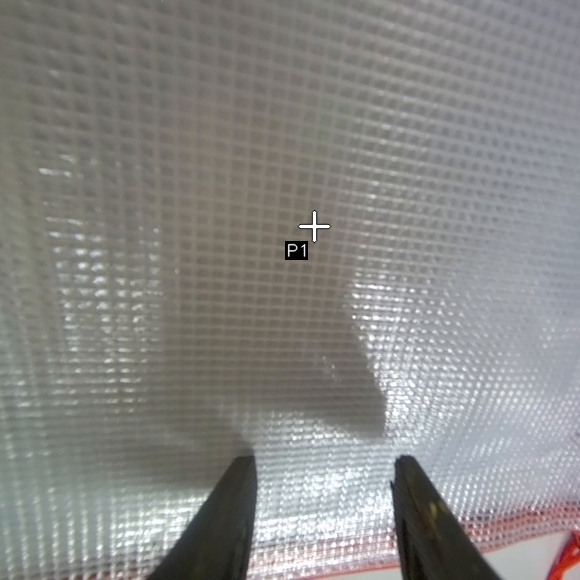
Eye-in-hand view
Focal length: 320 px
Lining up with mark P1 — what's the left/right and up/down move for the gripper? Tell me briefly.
You point straight at mark P1 after moving 0.3 centimeters left and 6.4 centimeters up.
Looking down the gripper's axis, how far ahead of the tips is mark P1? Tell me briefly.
Depth-wise, along the approach, mark P1 lies in front of the fingers by 1.8 centimeters.
